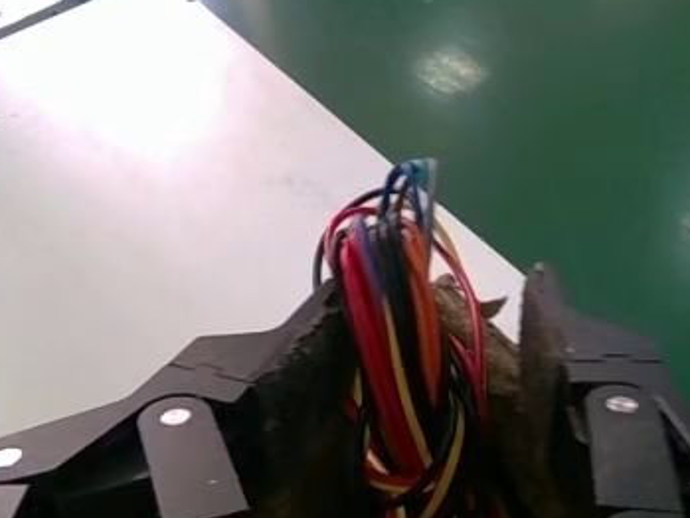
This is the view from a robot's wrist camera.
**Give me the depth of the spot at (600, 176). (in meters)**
1.553 meters.

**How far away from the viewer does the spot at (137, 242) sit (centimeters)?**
62.9 centimeters.

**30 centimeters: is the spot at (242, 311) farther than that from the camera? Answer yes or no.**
Yes.

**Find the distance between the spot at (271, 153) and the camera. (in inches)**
26.7 inches.

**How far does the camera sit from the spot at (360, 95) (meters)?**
1.830 meters.

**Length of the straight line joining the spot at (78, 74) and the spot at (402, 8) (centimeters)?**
134.4 centimeters.

